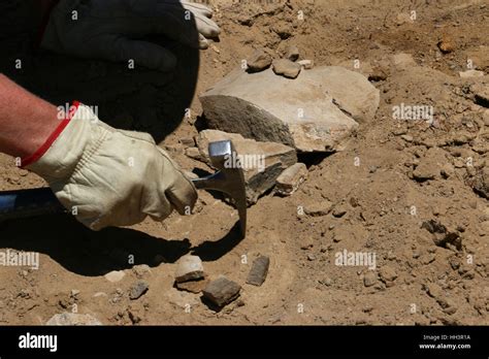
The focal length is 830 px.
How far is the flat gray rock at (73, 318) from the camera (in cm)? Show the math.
Endpoints: (46, 322), (101, 322)
Actual size ≈ 19.7 cm
Size in pixels = 101 - 46 = 55 px
Distance = focal length · actual size / size in pixels = 830 · 19.7 / 55 = 297.3 cm
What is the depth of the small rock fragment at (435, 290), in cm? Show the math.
Endpoints: (425, 290), (442, 290)
Actual size ≈ 6.0 cm
Size in pixels = 442 - 425 = 17 px
Distance = focal length · actual size / size in pixels = 830 · 6.0 / 17 = 292.9 cm
